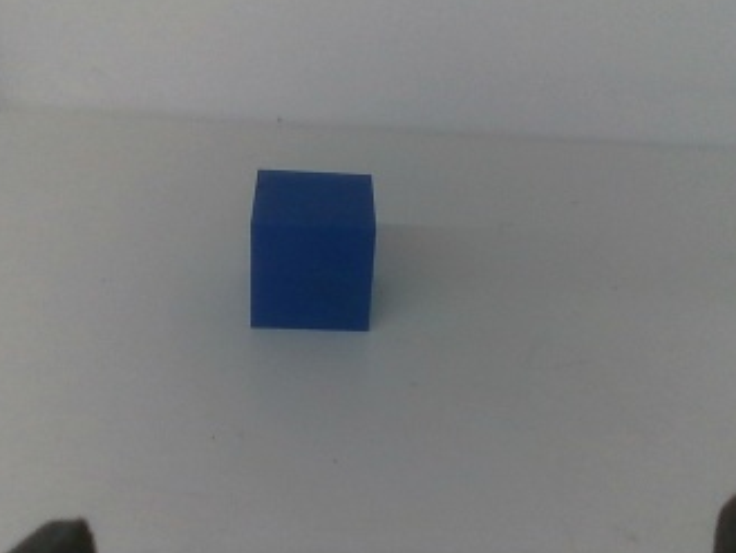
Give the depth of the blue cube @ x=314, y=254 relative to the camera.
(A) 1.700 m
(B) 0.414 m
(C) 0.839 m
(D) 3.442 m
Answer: (B) 0.414 m
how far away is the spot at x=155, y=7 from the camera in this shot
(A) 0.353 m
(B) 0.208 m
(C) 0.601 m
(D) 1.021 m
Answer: (C) 0.601 m
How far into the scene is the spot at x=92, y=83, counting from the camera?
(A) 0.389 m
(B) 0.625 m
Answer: (B) 0.625 m
